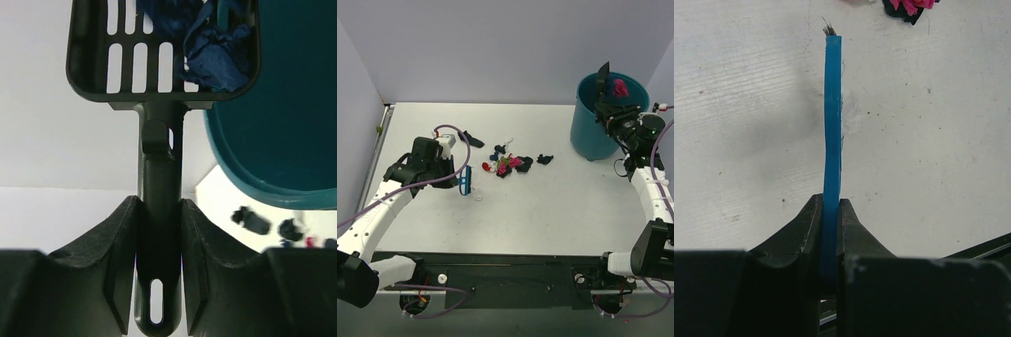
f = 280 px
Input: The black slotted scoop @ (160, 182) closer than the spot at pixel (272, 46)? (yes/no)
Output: yes
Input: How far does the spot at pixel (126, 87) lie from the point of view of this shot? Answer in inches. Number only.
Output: 6.1
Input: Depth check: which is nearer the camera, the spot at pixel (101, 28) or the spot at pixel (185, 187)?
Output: spot at pixel (101, 28)
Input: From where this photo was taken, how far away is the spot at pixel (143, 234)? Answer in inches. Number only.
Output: 5.1
